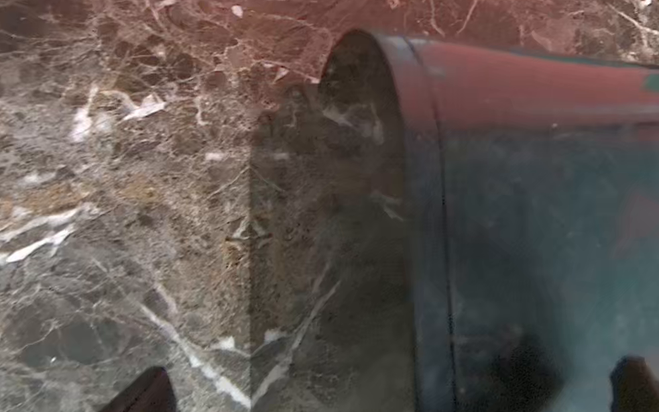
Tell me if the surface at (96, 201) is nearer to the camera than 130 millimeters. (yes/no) no
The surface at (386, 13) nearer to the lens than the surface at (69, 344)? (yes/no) no
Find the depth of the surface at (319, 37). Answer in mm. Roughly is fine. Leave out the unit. 278
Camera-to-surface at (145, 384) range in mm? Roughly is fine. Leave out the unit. 99
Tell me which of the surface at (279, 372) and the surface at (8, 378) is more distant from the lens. surface at (279, 372)
